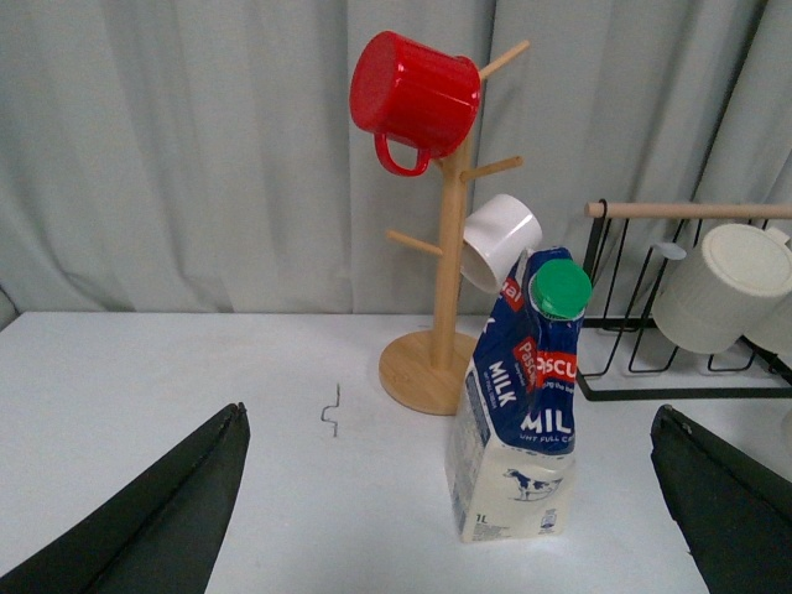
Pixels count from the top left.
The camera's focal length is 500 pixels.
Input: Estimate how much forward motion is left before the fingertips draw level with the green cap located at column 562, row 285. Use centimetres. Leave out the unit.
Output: 15.0
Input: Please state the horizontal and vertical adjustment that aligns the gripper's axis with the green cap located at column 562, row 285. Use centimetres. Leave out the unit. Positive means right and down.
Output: [+7.8, +5.0]
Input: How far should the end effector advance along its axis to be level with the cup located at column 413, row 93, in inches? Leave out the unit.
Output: 10.4
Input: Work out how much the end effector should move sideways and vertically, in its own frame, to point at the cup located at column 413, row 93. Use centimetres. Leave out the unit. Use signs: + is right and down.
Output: [+0.3, -2.9]
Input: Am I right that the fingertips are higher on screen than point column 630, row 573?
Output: yes
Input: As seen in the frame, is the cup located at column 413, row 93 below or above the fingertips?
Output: above
